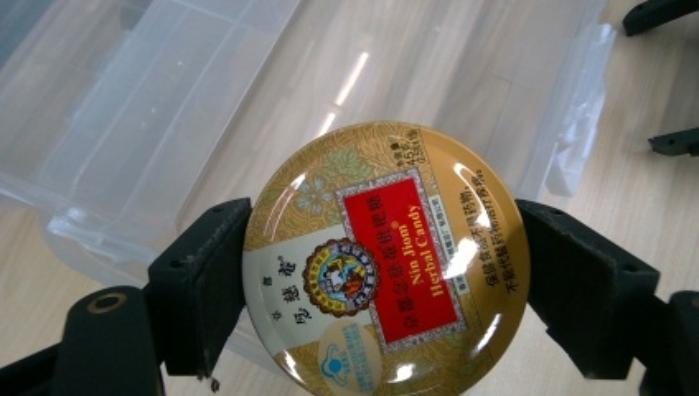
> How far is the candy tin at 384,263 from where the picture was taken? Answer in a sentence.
Judging by eye, the candy tin at 384,263 is 0.081 meters from the camera.
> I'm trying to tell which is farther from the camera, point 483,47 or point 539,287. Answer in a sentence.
Of point 483,47 and point 539,287, the one sitting further away is point 483,47.
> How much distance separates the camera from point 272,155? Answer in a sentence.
Point 272,155 lies at roughly 0.258 meters from the camera.
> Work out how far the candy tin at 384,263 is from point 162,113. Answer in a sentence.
The distance from the candy tin at 384,263 to point 162,113 is 0.254 meters.
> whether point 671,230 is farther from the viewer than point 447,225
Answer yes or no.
yes
